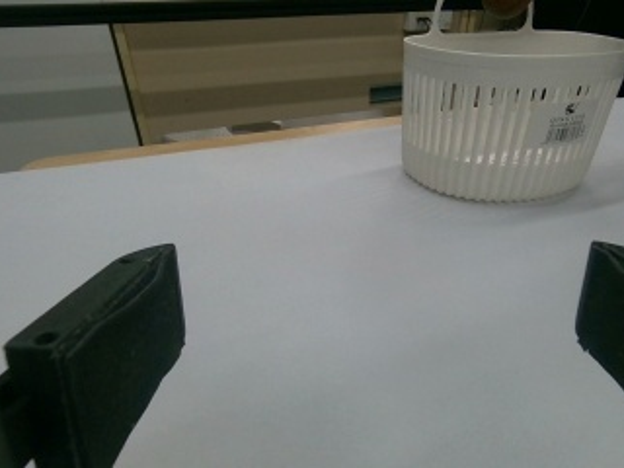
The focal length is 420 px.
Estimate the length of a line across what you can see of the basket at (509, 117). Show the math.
True span ≈ 14.8 cm
Opposite edges: (404, 66), (600, 140)
Span in pixels = sqrt((600 - 404)^2 + (140 - 66)^2) = 210 px
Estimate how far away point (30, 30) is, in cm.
109.7
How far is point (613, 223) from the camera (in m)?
0.283
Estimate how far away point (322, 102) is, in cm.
151.3
